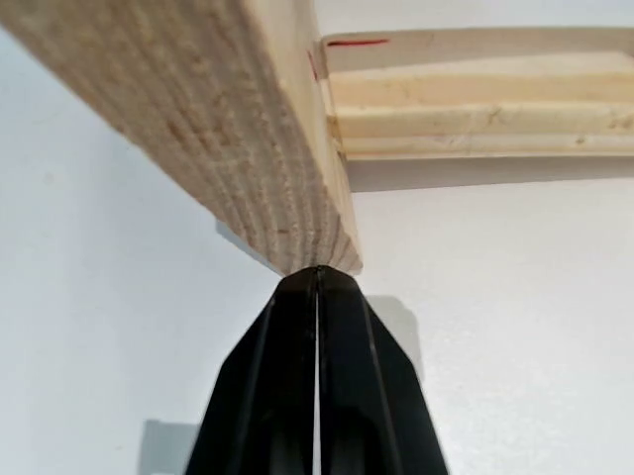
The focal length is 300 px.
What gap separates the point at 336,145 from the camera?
10.6cm

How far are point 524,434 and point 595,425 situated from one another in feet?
0.068

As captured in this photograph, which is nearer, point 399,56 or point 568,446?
point 568,446

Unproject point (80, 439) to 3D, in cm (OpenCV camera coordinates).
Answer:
(-7.6, 6.0, 9.6)

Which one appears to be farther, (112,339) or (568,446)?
(112,339)

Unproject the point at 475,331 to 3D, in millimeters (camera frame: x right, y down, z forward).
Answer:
(52, 25, 98)

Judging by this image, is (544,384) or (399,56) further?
(399,56)

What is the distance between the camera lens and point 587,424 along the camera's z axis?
8.6 centimetres

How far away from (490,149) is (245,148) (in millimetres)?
91

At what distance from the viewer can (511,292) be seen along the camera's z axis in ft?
0.333

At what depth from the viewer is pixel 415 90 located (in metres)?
0.104

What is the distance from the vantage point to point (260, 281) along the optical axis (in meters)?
0.108

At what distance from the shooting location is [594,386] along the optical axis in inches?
3.52

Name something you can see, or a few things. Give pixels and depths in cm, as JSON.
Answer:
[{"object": "leg", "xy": [475, 95], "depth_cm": 10.1}]

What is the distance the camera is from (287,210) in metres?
0.074

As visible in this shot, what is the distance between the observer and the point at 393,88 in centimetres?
10.5

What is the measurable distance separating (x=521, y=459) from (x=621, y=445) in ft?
0.095
